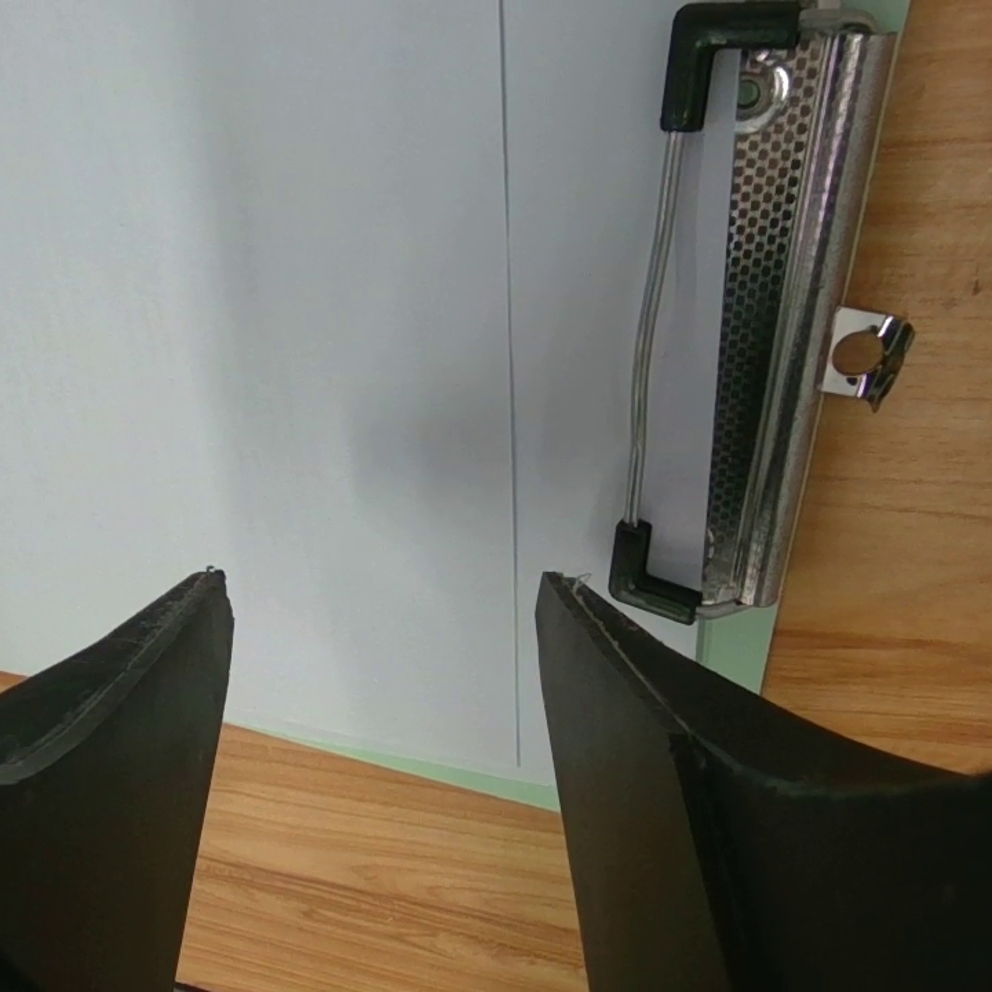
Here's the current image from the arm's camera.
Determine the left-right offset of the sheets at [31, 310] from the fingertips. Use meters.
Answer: That's 0.07 meters left.
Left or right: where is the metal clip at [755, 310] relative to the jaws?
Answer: Right!
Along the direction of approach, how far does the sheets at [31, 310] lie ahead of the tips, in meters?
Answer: Still 0.07 meters.
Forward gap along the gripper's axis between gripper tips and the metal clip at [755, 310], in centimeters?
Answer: About 2 centimeters along the axis.
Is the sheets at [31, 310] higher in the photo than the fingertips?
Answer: Yes.
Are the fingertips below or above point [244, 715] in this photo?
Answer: In the photo, the fingertips are above point [244, 715].
